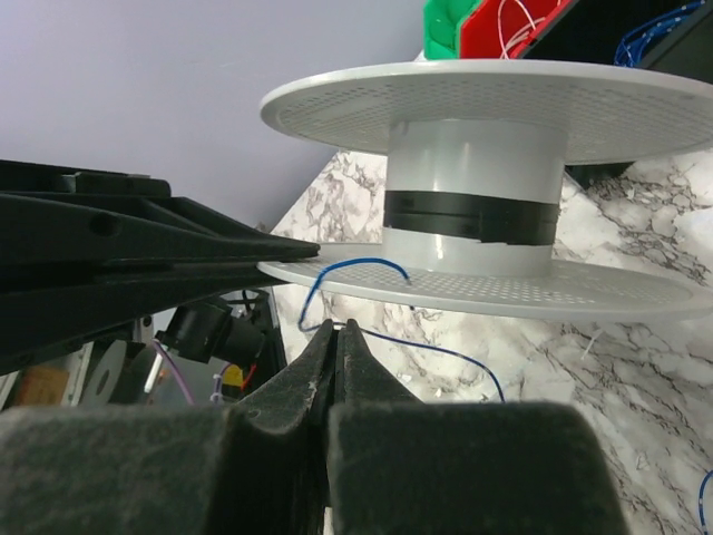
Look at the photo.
**Question:** From the surface at (357, 109), how far is the surface at (505, 195) (centimeters)? Digits only.
**Answer:** 6.4

**Question:** What depth does the camera see the surface at (456, 251) at (centimeters)? Digits only.
**Answer:** 17.0

**Question:** How far from the camera would you say the surface at (666, 242) is (centimeters)? Digits only.
**Answer:** 30.0

**Question:** Depth estimate for the surface at (505, 195), please. Measure in centimeters. Digits only.
**Answer:** 16.5

